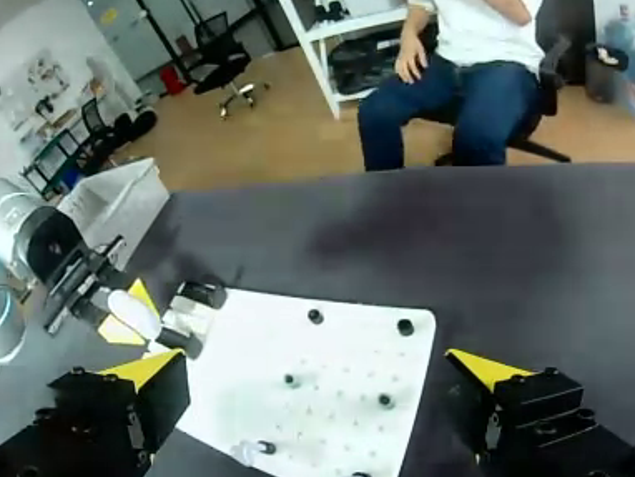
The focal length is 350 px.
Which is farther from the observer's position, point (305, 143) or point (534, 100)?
point (305, 143)

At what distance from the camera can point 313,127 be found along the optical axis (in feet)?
6.94

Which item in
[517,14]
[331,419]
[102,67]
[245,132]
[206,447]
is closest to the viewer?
[331,419]

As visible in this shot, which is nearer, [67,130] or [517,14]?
[517,14]

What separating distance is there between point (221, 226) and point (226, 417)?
0.27 meters

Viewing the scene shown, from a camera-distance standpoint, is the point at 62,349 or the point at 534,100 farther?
the point at 534,100

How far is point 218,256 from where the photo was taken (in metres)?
0.43

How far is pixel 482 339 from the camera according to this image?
239 millimetres

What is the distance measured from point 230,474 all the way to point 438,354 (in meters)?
0.20

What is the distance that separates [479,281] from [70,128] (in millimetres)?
4426

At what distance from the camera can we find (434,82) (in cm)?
90.8

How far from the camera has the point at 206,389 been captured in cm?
29.9

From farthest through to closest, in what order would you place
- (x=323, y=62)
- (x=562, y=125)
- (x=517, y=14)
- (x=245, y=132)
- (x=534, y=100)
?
(x=245, y=132)
(x=323, y=62)
(x=562, y=125)
(x=534, y=100)
(x=517, y=14)

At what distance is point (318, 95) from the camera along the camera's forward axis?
2.41m

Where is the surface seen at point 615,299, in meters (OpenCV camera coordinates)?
(0.236, 0.050, 0.202)

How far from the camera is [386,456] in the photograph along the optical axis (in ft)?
0.68

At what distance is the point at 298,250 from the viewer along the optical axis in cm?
38.1

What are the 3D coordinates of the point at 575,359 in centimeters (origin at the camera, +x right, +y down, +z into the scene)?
(18.7, 8.9, 19.4)

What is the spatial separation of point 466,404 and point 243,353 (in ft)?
0.86

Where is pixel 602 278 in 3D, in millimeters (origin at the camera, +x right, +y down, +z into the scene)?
(234, 34, 218)

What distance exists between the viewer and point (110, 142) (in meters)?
3.13

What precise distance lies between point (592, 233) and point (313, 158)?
5.647 ft

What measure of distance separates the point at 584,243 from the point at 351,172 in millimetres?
1480
